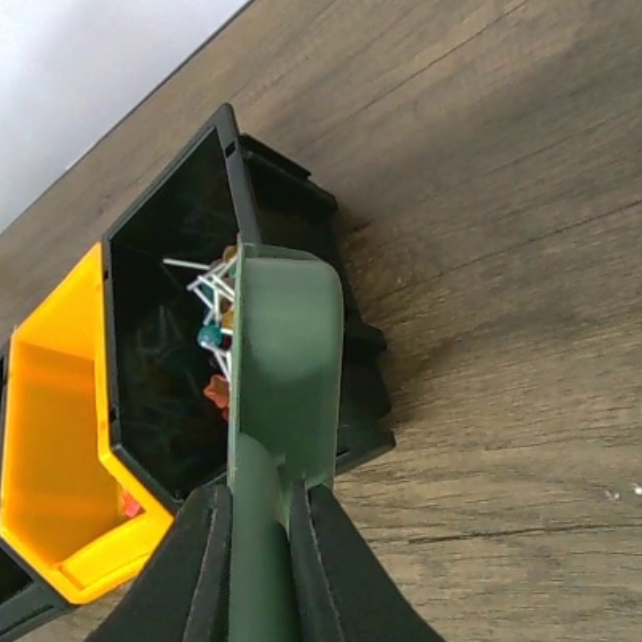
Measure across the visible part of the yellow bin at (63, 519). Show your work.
True span: about 18.4 cm
Edges: (30, 316), (102, 593)
Span in pixels = sqrt((102 - 30)^2 + (593 - 316)^2) = 286 px
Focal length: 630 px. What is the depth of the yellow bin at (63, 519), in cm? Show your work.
Depth = focal length * true span / span in pixels = 630 * 18.4 / 286 = 40.5 cm
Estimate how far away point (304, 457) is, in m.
0.121
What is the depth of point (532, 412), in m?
0.234
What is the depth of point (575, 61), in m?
0.263
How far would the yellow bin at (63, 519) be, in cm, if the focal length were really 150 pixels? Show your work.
Depth = focal length * true span / span in pixels = 150 * 18.4 / 286 = 9.7 cm
